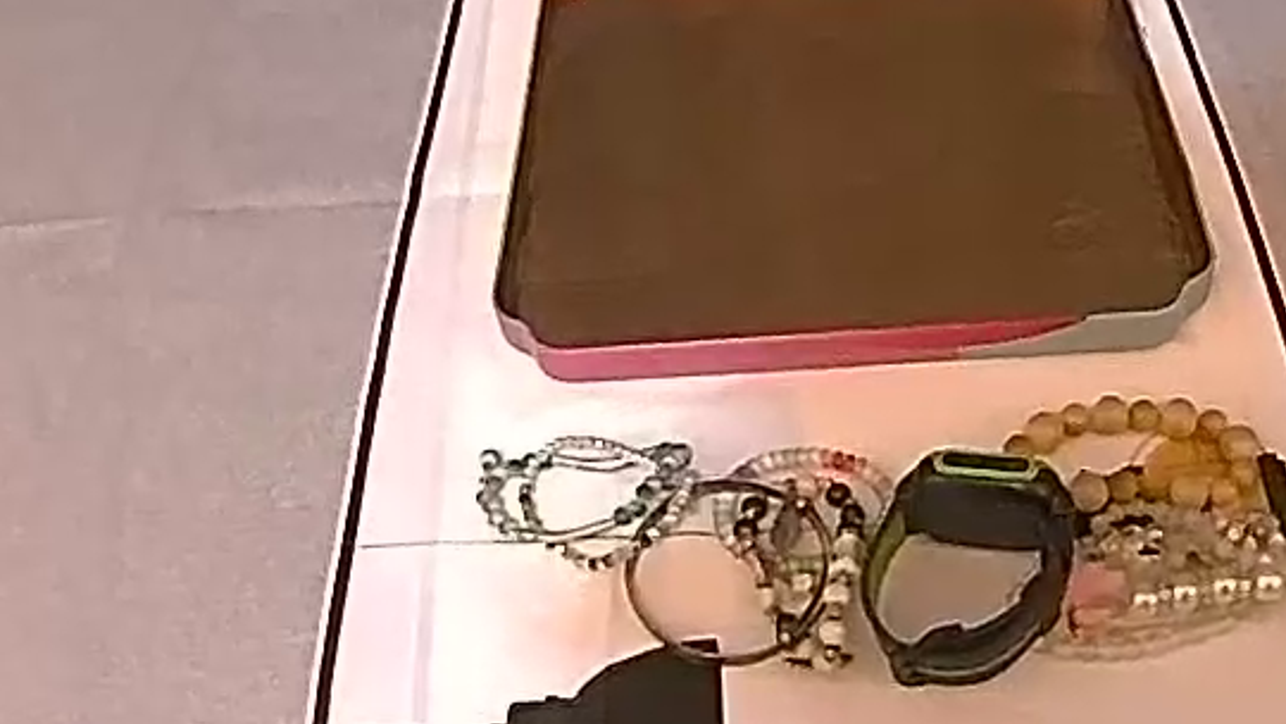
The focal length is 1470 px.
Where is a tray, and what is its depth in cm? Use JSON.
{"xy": [796, 136], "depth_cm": 58.2}
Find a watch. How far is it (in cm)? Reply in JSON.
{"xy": [968, 501], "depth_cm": 44.1}
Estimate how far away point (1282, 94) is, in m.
0.58
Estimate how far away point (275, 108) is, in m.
0.61
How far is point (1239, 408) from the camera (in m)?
0.48
